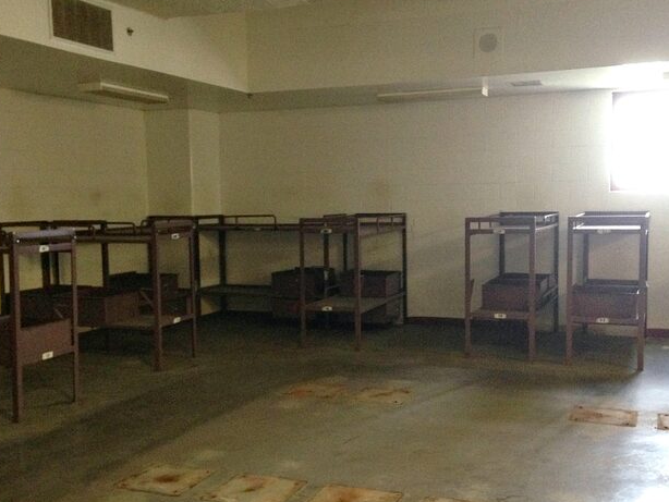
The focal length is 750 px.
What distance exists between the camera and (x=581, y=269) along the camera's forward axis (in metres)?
7.85

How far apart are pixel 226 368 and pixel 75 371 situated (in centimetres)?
142

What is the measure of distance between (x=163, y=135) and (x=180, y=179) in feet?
1.81

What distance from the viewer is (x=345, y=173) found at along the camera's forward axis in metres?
8.80

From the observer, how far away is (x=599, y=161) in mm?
7771

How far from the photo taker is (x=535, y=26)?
6.88m

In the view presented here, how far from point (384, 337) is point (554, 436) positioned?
337 cm

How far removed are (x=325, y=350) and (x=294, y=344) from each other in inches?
16.6

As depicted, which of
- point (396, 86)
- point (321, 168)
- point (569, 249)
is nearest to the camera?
point (569, 249)

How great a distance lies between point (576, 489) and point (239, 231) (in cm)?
575

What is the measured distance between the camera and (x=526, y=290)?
658 centimetres

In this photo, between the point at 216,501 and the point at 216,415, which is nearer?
the point at 216,501

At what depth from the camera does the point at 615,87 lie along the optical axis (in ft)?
25.2

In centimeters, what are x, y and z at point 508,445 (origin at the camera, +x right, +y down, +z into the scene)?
(101, 113, 436)

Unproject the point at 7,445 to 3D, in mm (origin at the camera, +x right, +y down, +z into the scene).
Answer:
(-1956, 1165, 4468)

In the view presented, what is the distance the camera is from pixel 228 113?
30.6 feet

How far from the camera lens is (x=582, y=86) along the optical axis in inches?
300

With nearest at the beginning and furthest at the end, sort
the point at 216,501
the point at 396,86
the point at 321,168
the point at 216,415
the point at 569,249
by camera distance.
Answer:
the point at 216,501, the point at 216,415, the point at 569,249, the point at 396,86, the point at 321,168

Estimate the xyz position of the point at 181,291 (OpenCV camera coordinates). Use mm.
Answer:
(-1521, 401, 7474)

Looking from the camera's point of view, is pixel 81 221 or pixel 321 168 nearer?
pixel 81 221

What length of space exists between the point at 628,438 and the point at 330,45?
4833mm

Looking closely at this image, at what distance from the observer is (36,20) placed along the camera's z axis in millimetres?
5168

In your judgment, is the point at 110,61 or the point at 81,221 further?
the point at 81,221
